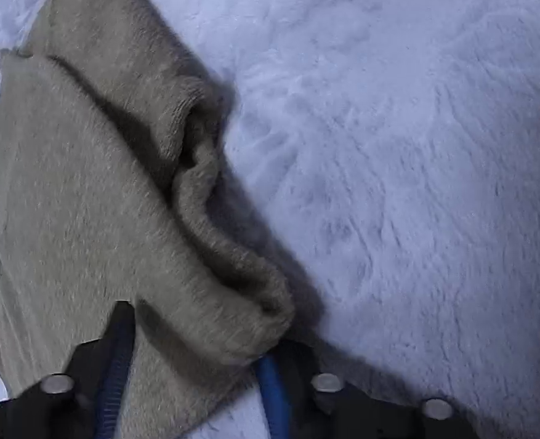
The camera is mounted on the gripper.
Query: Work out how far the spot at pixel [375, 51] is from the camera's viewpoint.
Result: It's 8.2 centimeters away.
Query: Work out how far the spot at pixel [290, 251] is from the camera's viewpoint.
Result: It's 10.3 centimeters away.
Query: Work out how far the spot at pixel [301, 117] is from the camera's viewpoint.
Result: It's 9.8 centimeters away.
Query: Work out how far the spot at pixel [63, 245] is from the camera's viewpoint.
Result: It's 15.9 centimeters away.
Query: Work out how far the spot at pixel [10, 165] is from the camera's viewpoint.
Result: It's 20.1 centimeters away.
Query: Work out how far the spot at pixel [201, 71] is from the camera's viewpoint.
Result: It's 11.9 centimeters away.
